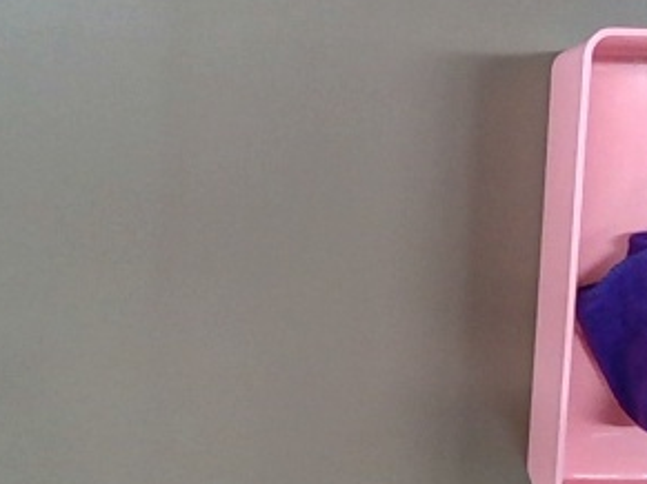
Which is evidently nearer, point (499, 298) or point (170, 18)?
point (170, 18)

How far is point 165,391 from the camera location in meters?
0.602

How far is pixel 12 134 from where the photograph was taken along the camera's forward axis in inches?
22.30

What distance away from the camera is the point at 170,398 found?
604mm

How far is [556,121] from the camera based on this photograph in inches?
21.54

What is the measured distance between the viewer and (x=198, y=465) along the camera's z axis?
2.014ft

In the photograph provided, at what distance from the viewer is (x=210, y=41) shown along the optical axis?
556 mm

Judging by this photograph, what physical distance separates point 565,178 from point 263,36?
0.692 feet

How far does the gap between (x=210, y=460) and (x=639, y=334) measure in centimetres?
31.0

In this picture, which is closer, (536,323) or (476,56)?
(476,56)

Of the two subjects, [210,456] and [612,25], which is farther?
[210,456]

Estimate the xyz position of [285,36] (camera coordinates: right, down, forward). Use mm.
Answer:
(-24, -133, 556)

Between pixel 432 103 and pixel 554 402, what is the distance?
0.679 ft

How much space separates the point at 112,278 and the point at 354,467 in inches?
8.54

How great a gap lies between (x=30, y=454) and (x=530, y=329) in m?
0.364

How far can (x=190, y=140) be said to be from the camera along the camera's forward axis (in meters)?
0.568

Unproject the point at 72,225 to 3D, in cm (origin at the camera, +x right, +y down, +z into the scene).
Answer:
(-16.8, -1.1, 57.9)

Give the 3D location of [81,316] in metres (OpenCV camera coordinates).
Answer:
(-0.166, 0.051, 0.591)

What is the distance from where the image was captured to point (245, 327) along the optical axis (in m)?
0.594

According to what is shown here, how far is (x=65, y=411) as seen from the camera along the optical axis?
60.5cm

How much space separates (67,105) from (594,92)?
34.6 cm
